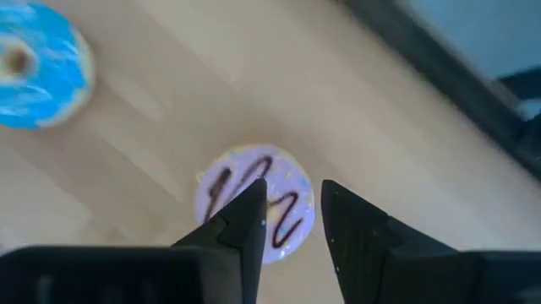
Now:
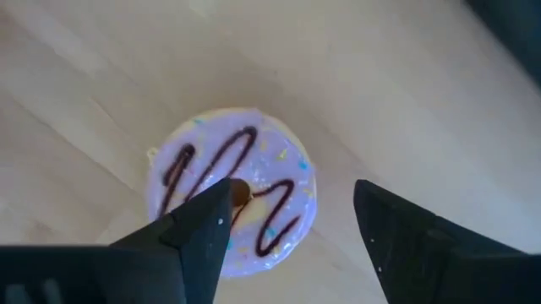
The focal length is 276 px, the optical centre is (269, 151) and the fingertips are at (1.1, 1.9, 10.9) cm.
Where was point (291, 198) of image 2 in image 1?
[296, 205]
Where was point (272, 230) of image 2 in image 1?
[283, 229]
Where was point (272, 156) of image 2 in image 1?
[282, 175]
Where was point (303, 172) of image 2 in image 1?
[304, 187]
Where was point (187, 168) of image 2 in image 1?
[225, 184]
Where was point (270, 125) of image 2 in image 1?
[281, 155]
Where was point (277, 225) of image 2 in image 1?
[287, 225]
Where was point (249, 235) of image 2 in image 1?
[267, 232]
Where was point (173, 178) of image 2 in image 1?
[216, 192]
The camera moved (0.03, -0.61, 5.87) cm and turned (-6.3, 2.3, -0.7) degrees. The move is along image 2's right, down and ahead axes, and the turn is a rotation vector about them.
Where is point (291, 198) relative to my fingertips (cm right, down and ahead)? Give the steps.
Match in image 1: (296, 205)
Lens distortion: small
With the camera's turn undone = (296, 205) rotated by (6.3, -2.3, 0.7) degrees = (284, 174)
Shift in y = 174 − 198 = -24 px
Pixels from centre = 174 − 151 = 23 px
Depth = (focal length × move down − pixels from centre × move ahead) ÷ shift = (276 × (-0.61) − 23 × 5.87) ÷ (-24) = (-168.36 − 135.01) ÷ (-24) = -303.37 ÷ (-24) = 12.6 cm
Right of the camera = (x − centre x) × depth ÷ focal length = (291 − 269) × 12.6 ÷ 276 = 1.0 cm
Down from the camera = (y − centre y) × depth ÷ focal length = (198 − 151) × 12.6 ÷ 276 = 2.1 cm
From the fingertips = (right, down, depth) − fingertips = (1.0, 2.1, 12.6) − (1.1, 1.9, 10.9) = (-0.1, 0.2, 1.7) cm
Would closing now pinch that exact spot? maybe
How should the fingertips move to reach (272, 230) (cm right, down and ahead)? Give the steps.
Match in image 1: (283, 229)
Lens distortion: small
With the camera's turn undone = (283, 229) rotated by (6.3, -2.3, 0.7) degrees = (271, 197)
Shift in y = 197 − 230 = -33 px
Pixels from centre = 197 − 151 = 46 px
Depth = (focal length × move down − pixels from centre × move ahead) ÷ shift = (276 × (-0.61) − 46 × 5.87) ÷ (-33) = (-168.36 − 270.02) ÷ (-33) = -438.38 ÷ (-33) = 13.3 cm
Right of the camera = (x − centre x) × depth ÷ focal length = (272 − 269) × 13.3 ÷ 276 = 0.1 cm
Down from the camera = (y − centre y) × depth ÷ focal length = (230 − 151) × 13.3 ÷ 276 = 3.8 cm
From the fingertips = (right, down, depth) − fingertips = (0.1, 3.8, 13.3) − (1.1, 1.9, 10.9) = (-1.0, 1.9, 2.4) cm
Would closing now pinch that exact spot? no
